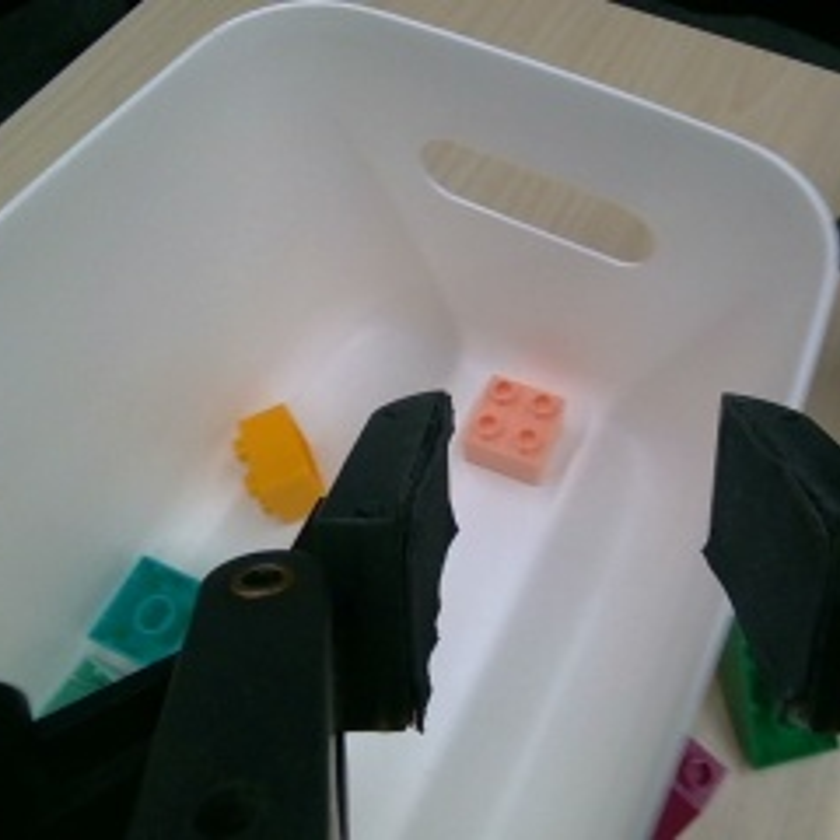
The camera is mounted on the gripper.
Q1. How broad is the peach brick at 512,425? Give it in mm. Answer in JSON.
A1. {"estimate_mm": 35}

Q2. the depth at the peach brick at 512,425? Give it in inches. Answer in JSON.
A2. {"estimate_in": 11.6}

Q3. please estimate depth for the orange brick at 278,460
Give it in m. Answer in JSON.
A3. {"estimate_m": 0.270}

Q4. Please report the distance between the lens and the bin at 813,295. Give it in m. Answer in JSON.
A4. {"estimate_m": 0.179}

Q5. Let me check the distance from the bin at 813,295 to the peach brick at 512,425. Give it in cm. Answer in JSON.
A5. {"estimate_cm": 14.0}

